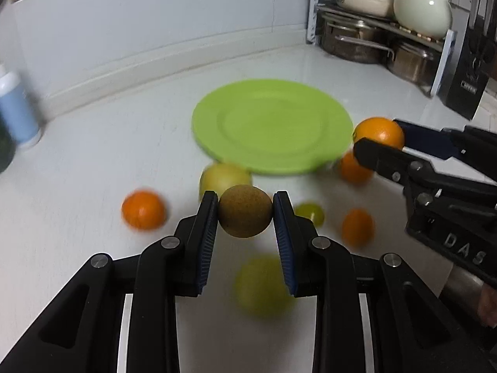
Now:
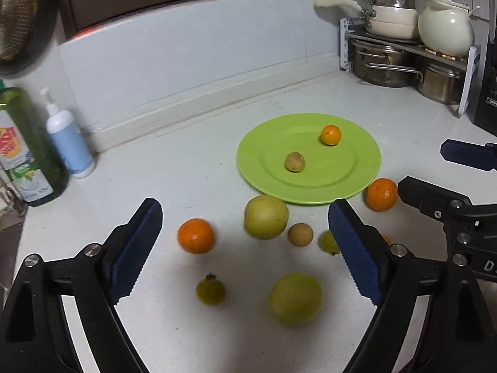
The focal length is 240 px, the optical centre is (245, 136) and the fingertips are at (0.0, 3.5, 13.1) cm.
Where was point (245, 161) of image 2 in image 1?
[202, 127]
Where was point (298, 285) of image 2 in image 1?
[267, 269]
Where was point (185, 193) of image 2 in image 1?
[135, 161]
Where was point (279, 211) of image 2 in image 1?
[239, 180]
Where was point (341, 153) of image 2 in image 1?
[309, 121]
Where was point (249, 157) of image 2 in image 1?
[206, 124]
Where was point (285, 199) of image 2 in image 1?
[247, 165]
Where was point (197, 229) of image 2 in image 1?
[144, 201]
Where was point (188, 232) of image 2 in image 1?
[134, 205]
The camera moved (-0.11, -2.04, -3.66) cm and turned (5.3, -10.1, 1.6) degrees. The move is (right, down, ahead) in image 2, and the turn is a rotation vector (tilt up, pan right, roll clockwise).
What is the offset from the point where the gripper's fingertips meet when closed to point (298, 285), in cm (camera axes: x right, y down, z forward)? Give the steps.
Same point in image 1: (267, 269)
Lens distortion: too large to triangulate
Depth by eye ≈ 16.3 cm
Right of the camera ≈ 4.3 cm
Down from the camera ≈ 12.0 cm
From the fingertips = (right, down, depth) − fingertips = (4.3, 12.0, 16.3) − (0.0, 3.5, 13.1) = (4.3, 8.5, 3.2) cm
Is that point where the fingertips would close? no
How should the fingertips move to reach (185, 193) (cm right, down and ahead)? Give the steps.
Same point in image 1: (135, 161)
Lens distortion: small
With the camera's turn undone = (135, 161) rotated by (-5.3, 10.1, -1.6) degrees = (183, 184)
Shift in y = 184 − 193 = -9 px, too small to triangulate
Depth by eye ≈ 33.5 cm
Right of the camera ≈ -8.8 cm
Down from the camera ≈ 8.2 cm
From the fingertips = (right, down, depth) − fingertips = (-8.8, 8.2, 33.5) − (0.0, 3.5, 13.1) = (-8.8, 4.7, 20.4) cm
Is that point where the fingertips would close? no
